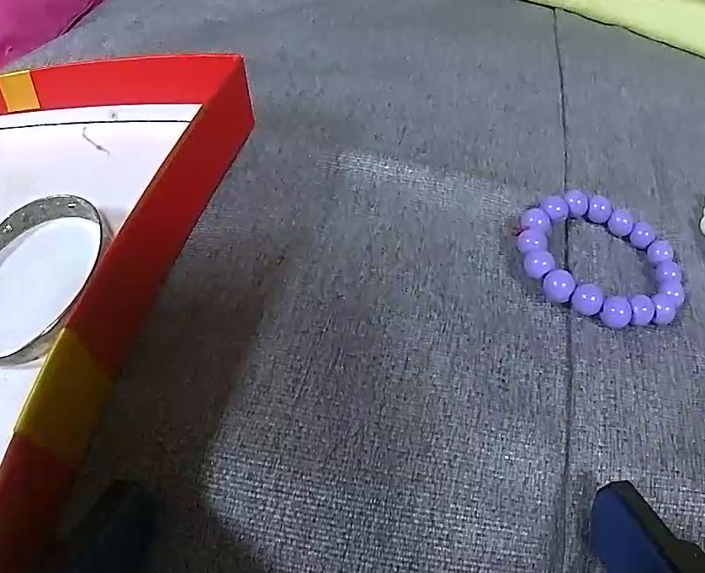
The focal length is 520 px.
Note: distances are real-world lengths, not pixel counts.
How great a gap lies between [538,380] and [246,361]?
0.075 m

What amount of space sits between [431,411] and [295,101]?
0.480ft

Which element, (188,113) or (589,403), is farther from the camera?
(188,113)

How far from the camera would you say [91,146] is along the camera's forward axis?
187 millimetres

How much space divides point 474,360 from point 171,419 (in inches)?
3.09

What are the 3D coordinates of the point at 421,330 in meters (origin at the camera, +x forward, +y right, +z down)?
(0.136, 0.018, 0.012)

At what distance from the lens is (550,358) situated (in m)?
0.130

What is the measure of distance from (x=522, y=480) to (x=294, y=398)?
2.28 inches

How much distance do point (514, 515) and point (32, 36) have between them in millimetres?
380

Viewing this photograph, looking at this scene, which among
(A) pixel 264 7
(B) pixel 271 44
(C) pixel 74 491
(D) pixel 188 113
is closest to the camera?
(C) pixel 74 491

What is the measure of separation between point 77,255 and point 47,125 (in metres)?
0.101

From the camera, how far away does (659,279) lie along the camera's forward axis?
0.476ft

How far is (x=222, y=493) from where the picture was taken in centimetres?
10.8

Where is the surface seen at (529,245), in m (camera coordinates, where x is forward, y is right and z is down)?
(0.149, 0.053, -0.013)

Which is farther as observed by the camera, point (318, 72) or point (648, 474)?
point (318, 72)

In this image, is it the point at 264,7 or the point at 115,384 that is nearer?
the point at 115,384

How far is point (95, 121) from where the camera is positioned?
0.198 m

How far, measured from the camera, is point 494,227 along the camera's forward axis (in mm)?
161

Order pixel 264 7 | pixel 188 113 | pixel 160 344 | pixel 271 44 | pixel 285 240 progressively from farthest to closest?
1. pixel 264 7
2. pixel 271 44
3. pixel 188 113
4. pixel 285 240
5. pixel 160 344

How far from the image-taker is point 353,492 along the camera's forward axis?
10.8 cm

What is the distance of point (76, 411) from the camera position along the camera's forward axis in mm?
107

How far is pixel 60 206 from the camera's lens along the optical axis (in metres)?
0.157

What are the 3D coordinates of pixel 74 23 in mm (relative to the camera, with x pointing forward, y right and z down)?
(301, -201, -196)
